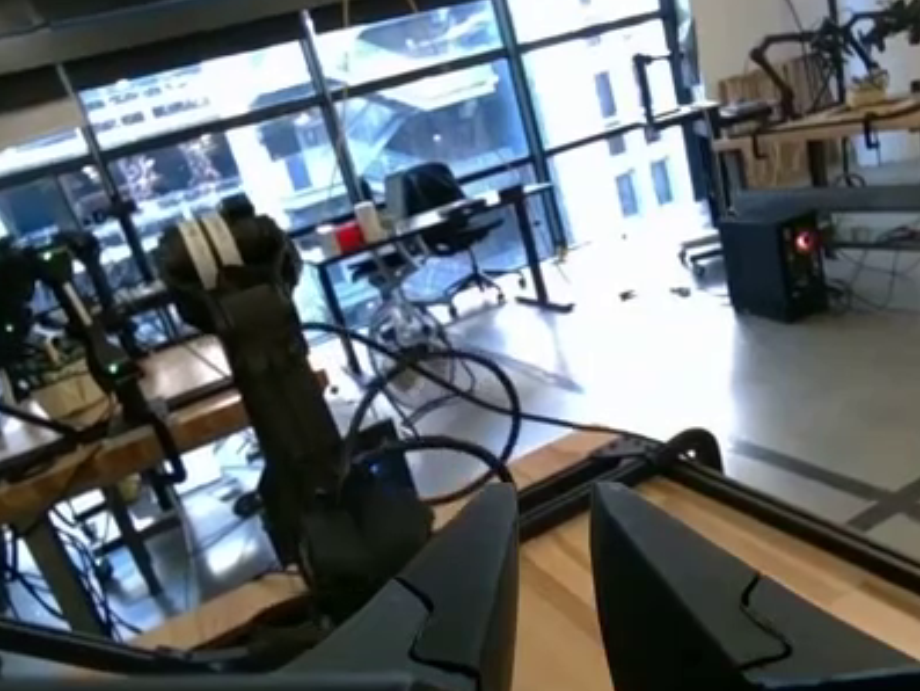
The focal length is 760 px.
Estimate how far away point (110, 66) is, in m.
4.112
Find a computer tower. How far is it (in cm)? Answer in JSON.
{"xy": [768, 235], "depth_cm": 343.4}
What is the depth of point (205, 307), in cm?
48.3
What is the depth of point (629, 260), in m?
5.057
